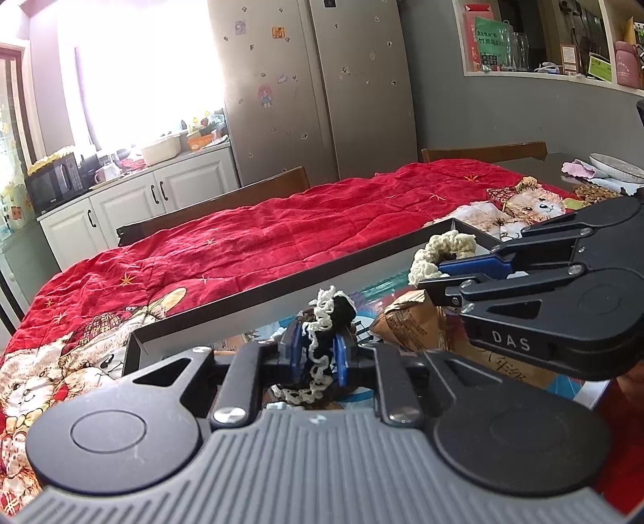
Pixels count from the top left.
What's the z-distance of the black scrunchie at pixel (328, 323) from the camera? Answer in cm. About 14.0 centimeters
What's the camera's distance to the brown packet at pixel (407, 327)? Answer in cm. About 18.6 centimeters
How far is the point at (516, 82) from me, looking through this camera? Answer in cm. About 80.2 centimeters
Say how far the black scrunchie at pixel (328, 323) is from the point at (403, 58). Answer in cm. About 155.8 centimeters
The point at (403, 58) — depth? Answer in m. About 1.231 meters
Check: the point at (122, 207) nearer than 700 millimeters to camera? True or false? False
